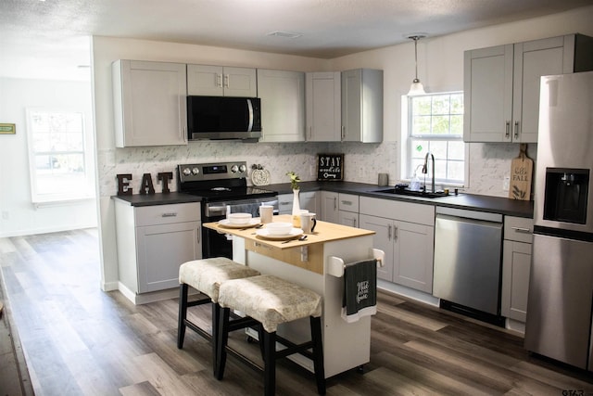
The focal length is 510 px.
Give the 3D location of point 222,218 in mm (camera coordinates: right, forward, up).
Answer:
(-678, 4723, -188)

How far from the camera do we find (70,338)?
374 centimetres

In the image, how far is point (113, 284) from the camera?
4.93 m

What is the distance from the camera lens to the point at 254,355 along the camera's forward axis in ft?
11.3

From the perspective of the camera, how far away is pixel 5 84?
24.3 feet

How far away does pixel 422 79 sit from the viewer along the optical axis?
5.04 meters

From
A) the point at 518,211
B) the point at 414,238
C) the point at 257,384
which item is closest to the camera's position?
the point at 257,384

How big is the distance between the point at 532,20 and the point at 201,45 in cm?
303

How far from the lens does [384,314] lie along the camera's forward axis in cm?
419

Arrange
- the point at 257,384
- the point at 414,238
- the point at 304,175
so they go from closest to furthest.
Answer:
the point at 257,384, the point at 414,238, the point at 304,175

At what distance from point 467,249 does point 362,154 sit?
2.08 metres

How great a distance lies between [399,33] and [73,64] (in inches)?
160

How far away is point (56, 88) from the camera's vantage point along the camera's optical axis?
25.6 feet

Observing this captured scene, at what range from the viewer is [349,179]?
5949mm

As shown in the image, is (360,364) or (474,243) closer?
(360,364)

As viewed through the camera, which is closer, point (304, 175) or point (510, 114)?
point (510, 114)

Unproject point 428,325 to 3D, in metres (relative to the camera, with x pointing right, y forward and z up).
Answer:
(1.01, 3.94, -0.98)

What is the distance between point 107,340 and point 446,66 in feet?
12.3

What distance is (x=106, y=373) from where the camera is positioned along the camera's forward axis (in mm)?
3191

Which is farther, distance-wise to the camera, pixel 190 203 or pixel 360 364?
pixel 190 203

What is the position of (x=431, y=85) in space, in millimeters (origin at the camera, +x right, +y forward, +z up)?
(1301, 4953, 1082)

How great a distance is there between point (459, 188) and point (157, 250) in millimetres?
2794

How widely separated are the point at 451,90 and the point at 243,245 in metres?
2.52
